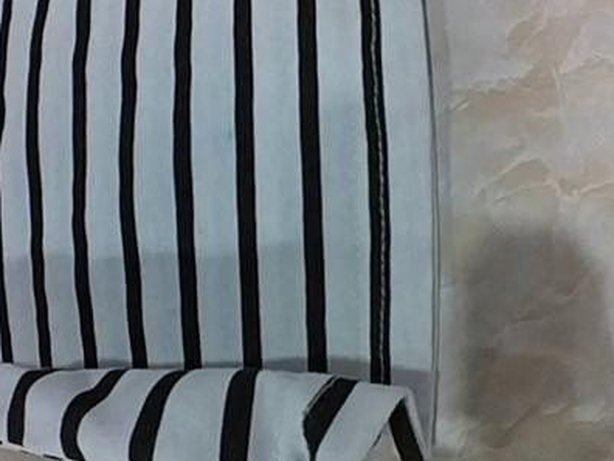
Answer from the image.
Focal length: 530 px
Question: From this vantage point, how far off is pixel (191, 27)?
Answer: The distance between the camera and pixel (191, 27) comes out to 14.6 cm.

Question: Say the depth of pixel (549, 95).
Answer: The distance between the lens and pixel (549, 95) is 12.9 cm.

Question: Estimate how far from the lens pixel (279, 19) is.
Answer: Looking through the camera, pixel (279, 19) is about 14.1 cm away.

Question: Given pixel (76, 292) and pixel (574, 441), return the one closer to the camera.
Answer: Depth-wise, of pixel (76, 292) and pixel (574, 441), the nearer is pixel (574, 441).

Question: closer to camera: pixel (68, 120) or pixel (329, 376)?
Answer: Between pixel (68, 120) and pixel (329, 376), the lens is nearest to pixel (329, 376).

